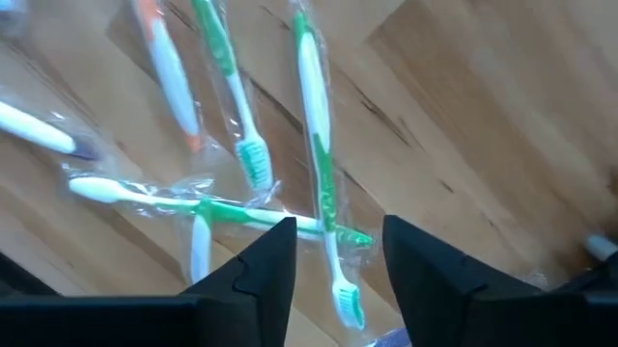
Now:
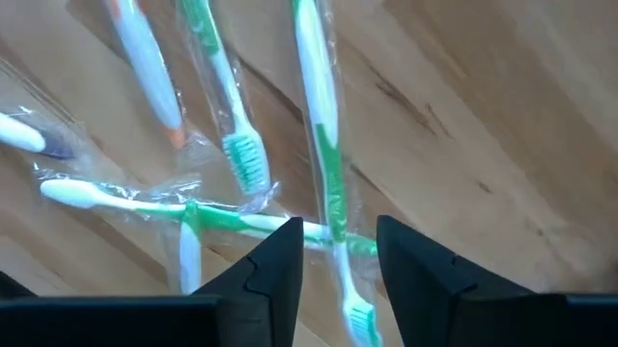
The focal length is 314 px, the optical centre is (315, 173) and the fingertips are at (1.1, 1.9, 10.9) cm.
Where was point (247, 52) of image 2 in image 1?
[257, 75]
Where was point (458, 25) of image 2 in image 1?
[424, 58]
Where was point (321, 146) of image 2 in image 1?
[316, 152]
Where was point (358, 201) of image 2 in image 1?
[345, 198]
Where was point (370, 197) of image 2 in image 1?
[355, 194]
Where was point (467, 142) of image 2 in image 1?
[433, 150]
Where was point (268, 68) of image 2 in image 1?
[274, 88]
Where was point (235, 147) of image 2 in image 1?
[245, 151]
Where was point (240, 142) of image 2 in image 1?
[250, 146]
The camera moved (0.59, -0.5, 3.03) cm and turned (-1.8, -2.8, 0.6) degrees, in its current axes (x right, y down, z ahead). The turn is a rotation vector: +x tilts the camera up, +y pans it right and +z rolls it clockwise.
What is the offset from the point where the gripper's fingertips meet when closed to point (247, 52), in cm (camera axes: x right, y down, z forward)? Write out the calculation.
In image 1: (257, 75)
Lens distortion: small
Without the rotation = (257, 75) rotated by (1.8, 2.8, -0.6) degrees = (271, 65)
Shift in x = 271 - 247 = 24 px
Pixels from centre = 271 - 315 = -44 px
Depth = (focal length · move right - pixels from centre · move ahead) / shift = (314 · 0.59 - (-44) · 3.03) / 24 = (185.26 - (-133.32)) / 24 = 318.58 / 24 = 13.3 cm
Right of the camera = (x - centre x) · depth / focal length = (247 - 315) · 13.3 / 314 = -2.9 cm
Down from the camera = (y - centre y) · depth / focal length = (52 - 173) · 13.3 / 314 = -5.1 cm
From the fingertips = (right, down, depth) - fingertips = (-2.9, -5.1, 13.3) - (1.1, 1.9, 10.9) = (-4.0, -7.0, 2.4) cm
Between the fingers? no
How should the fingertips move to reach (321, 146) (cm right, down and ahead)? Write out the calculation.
In image 1: (316, 152)
Lens distortion: small
Without the rotation = (316, 152) rotated by (1.8, 2.8, -0.6) degrees = (331, 142)
Shift in x = 331 - 321 = 10 px
Pixels from centre = 331 - 315 = 16 px
Depth = (focal length · move right - pixels from centre · move ahead) / shift = (314 · 0.59 - 16 · 3.03) / 10 = (185.26 - 48.48) / 10 = 136.78 / 10 = 13.7 cm
Right of the camera = (x - centre x) · depth / focal length = (321 - 315) · 13.7 / 314 = 0.3 cm
Down from the camera = (y - centre y) · depth / focal length = (146 - 173) · 13.7 / 314 = -1.2 cm
From the fingertips = (right, down, depth) - fingertips = (0.3, -1.2, 13.7) - (1.1, 1.9, 10.9) = (-0.8, -3.1, 2.8) cm
Between the fingers? no
